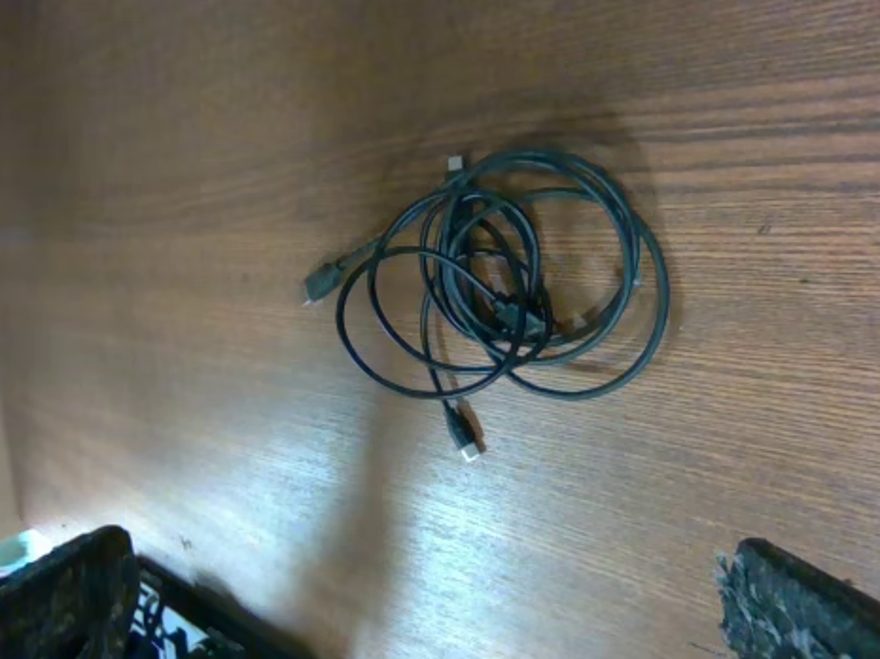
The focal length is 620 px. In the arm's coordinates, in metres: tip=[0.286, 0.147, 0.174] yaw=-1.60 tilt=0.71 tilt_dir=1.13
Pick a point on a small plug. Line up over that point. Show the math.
Small plug: pixel (462, 428)
Going straight down, the gripper lands at: (733, 372)
Gap right in the image ~ -0.127 m
Gap up in the image ~ -0.048 m
Image right, in the arm's axes = (cos(yaw), sin(yaw)) = (cos(-1.60), sin(-1.60)) = (-0.029, -1.000)
Image up, in the arm's axes = (-sin(yaw), cos(yaw)) = (1.000, -0.029)
Move = gap right * image right + gap up * image up = -0.127 * (-0.029, -1.000) + (-0.048) * (1.000, -0.029) = (-0.044, 0.128) m
New position = tip + move = (0.286, 0.147) + (-0.044, 0.128) = (0.242, 0.275) m
Length of the move = sqrt((-0.044)**2 + 0.128**2) = 0.135 m
Lined up before the move (within 0.02 m)? 0.135 >= 0.02, so no
